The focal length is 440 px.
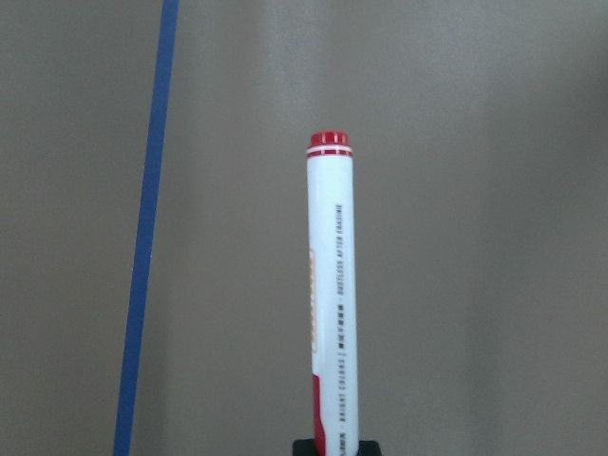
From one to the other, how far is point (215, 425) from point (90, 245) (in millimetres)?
140

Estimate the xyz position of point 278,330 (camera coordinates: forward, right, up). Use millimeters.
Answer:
(291, -17, -66)

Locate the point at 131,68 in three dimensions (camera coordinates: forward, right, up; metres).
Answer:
(0.280, -0.110, 0.102)

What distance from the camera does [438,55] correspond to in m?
0.303

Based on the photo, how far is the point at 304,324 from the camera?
0.962ft

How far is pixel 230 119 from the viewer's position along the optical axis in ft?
0.943

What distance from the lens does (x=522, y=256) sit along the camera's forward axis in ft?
1.020

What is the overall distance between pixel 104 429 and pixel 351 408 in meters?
0.215

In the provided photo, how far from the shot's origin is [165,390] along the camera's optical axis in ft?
0.930

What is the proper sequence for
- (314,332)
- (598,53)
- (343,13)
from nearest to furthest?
(314,332)
(343,13)
(598,53)

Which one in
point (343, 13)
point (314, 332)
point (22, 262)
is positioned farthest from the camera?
point (343, 13)

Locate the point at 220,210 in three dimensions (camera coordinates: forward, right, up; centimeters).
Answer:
(28.7, -5.4, 1.3)

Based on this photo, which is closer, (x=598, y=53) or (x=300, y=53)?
(x=300, y=53)

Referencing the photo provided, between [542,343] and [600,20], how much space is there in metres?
0.237

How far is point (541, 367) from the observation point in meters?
0.312

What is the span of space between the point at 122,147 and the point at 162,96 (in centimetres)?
4.2

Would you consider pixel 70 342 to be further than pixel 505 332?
No

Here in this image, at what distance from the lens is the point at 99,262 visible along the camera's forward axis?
0.279 meters

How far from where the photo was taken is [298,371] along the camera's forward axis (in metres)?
0.293

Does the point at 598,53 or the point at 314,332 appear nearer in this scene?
the point at 314,332

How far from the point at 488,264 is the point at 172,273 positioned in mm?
215

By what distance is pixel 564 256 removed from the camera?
0.315 meters
